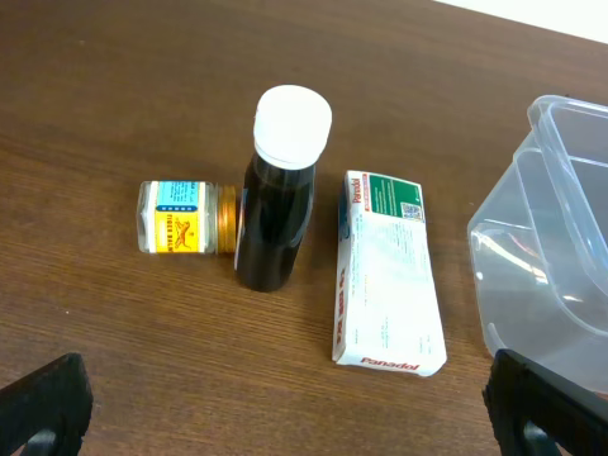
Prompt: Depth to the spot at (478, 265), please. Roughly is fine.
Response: 11 in

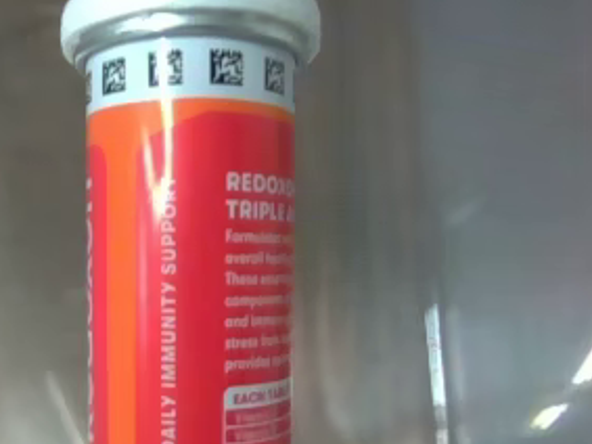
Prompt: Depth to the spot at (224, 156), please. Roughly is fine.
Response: 3 in

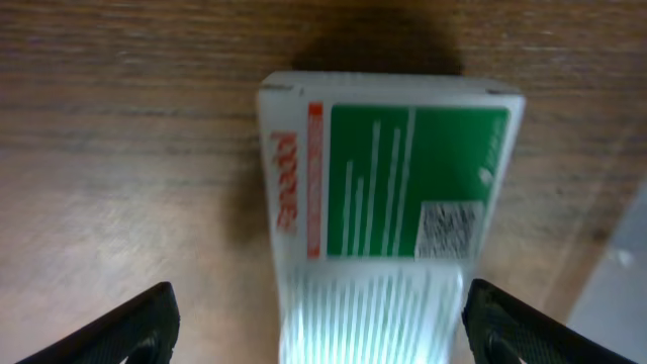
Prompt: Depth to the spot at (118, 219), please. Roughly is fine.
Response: 4 in

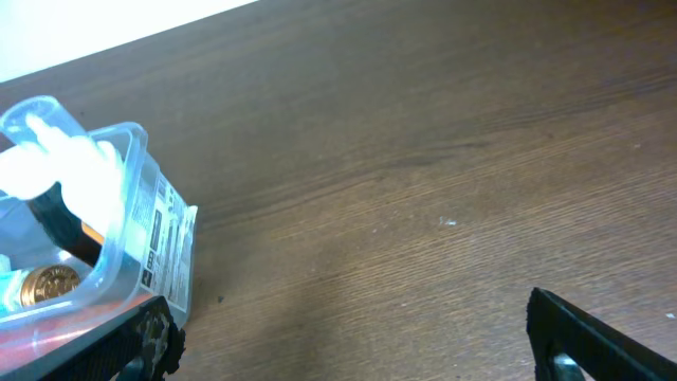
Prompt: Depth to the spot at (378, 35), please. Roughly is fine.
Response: 17 in

